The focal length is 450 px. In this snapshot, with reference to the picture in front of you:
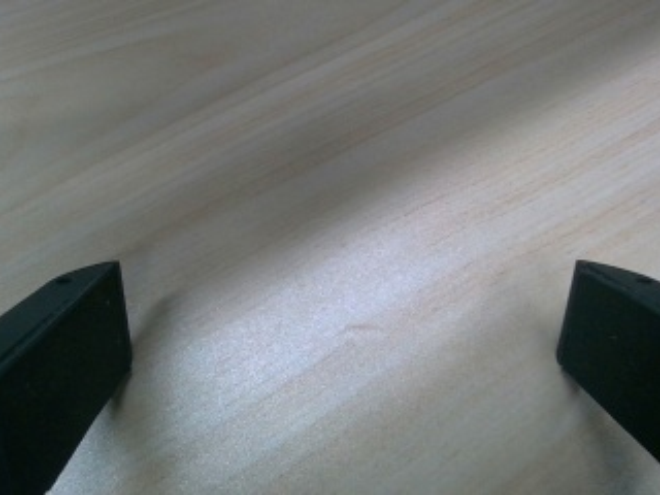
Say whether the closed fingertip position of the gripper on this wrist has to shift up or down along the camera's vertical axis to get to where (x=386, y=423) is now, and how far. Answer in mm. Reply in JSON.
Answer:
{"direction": "down", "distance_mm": 40}

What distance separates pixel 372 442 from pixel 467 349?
1.46 inches

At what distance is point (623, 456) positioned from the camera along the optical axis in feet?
0.371

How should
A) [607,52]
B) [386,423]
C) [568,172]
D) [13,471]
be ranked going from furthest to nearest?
[607,52]
[568,172]
[386,423]
[13,471]

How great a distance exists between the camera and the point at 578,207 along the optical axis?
0.152 meters

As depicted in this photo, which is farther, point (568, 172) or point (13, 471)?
point (568, 172)

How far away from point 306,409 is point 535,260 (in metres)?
0.083

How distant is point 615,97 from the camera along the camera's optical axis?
0.176 metres

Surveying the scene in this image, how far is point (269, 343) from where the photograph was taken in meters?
0.124

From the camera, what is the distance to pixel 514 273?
14.0cm

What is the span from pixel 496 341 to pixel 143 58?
0.522 ft

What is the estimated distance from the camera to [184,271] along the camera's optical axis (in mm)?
131

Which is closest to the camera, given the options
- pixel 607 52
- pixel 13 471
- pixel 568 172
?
pixel 13 471

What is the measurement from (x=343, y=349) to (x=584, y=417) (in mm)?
66

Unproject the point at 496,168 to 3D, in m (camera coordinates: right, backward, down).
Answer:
(0.056, -0.157, -0.027)

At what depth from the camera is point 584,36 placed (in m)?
0.190

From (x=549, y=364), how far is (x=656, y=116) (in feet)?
0.360

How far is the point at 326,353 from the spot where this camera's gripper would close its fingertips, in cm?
2.6

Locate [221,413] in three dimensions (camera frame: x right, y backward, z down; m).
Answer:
(-0.028, -0.115, 0.044)

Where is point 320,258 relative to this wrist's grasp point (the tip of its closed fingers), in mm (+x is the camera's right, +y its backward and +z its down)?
(-5, -24, -3)

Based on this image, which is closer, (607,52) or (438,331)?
(438,331)

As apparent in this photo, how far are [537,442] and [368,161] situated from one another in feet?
0.314

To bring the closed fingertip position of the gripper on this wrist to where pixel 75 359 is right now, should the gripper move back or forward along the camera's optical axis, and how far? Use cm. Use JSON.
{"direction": "back", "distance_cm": 4.1}

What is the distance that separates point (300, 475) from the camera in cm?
11.1

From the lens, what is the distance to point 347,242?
0.140m

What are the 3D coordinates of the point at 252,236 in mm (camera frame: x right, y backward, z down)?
(-24, -138, -4)

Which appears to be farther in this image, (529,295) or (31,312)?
(529,295)
